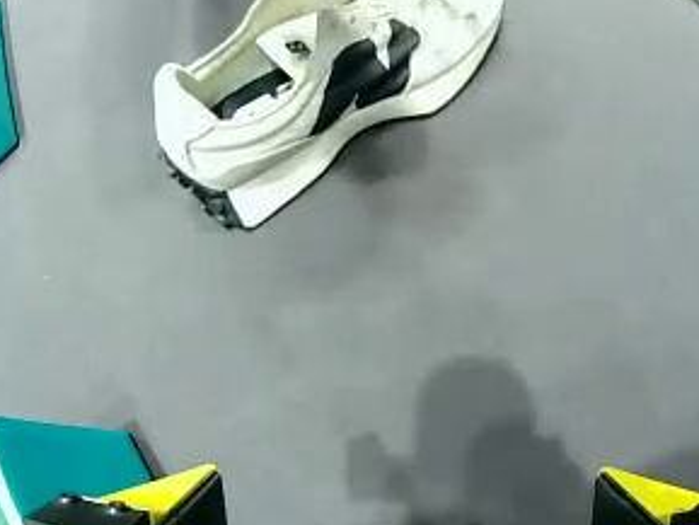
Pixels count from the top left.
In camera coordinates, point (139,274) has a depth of 0.360 m.
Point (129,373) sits 0.336 m from the camera.
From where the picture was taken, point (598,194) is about 0.328 m away.
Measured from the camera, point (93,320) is 0.354 m away.
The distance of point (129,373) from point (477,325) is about 0.243 m.
